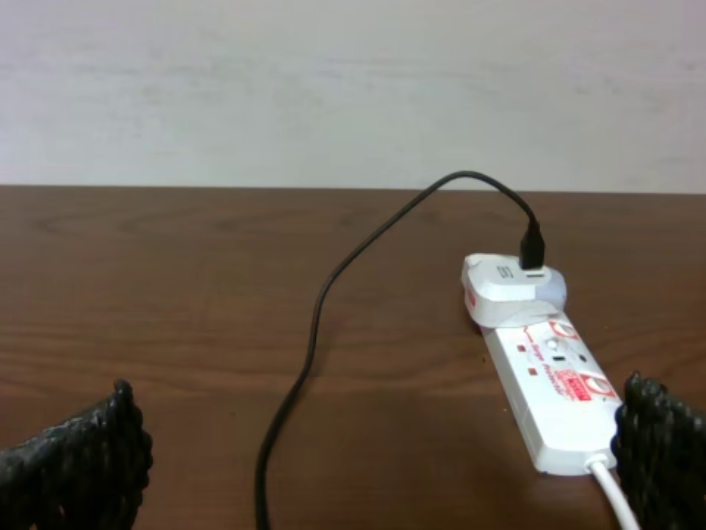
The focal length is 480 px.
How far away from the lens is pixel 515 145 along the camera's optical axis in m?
0.597

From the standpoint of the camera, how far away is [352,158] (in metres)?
0.605

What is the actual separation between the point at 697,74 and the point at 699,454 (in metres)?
0.657

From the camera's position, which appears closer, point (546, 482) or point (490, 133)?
point (546, 482)

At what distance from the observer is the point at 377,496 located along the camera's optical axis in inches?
10.33

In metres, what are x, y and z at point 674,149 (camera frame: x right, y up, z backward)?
(0.421, 0.151, -0.601)

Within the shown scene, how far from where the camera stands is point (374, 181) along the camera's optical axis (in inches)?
24.43

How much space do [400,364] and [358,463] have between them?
0.088 metres

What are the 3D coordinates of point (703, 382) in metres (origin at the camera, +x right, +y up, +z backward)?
(0.258, -0.086, -0.337)

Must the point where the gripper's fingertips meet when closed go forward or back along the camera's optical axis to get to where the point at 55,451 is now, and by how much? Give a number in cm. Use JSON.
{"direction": "back", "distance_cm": 2.0}

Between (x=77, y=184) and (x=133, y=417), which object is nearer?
(x=133, y=417)

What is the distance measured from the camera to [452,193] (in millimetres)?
616

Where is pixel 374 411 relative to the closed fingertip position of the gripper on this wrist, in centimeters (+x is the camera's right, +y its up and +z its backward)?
(1.1, -6.1, -21.8)

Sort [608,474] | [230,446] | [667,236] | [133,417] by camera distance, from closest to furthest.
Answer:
[133,417], [608,474], [230,446], [667,236]

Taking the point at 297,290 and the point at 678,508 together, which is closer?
the point at 678,508

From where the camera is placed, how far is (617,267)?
18.43 inches

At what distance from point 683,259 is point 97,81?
67.1 cm

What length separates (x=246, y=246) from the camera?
496mm

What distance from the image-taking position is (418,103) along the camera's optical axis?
0.569m

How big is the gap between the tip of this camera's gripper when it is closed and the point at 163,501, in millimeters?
218

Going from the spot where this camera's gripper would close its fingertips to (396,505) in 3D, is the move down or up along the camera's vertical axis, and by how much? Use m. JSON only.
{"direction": "down", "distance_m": 0.096}

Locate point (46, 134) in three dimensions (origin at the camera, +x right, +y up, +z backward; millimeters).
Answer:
(-367, 156, -582)

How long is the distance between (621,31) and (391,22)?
0.264 m

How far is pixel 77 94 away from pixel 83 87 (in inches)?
0.47

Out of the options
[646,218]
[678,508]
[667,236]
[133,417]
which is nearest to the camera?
[678,508]

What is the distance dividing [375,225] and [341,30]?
220mm

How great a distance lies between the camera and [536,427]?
276mm
